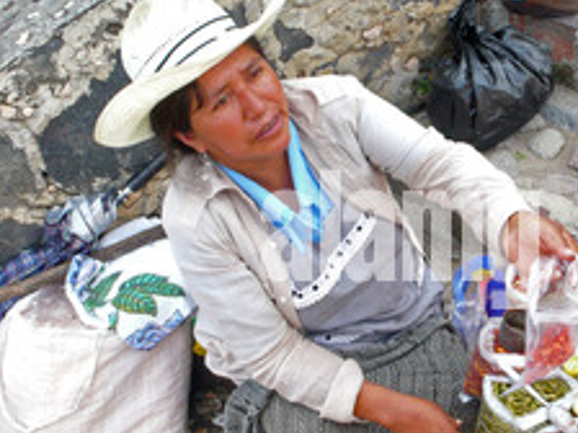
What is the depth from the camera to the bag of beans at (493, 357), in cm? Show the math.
Edges: (502, 319), (479, 398)
Actual span parallel to the image plane ≈ 22.6 cm
Span in pixels = √((502 - 479)² + (398 - 319)²) = 82 px
Focal length ≈ 800 px
Depth = focal length × actual span / span in pixels = 800 × 22.6 / 82 = 220.5 cm
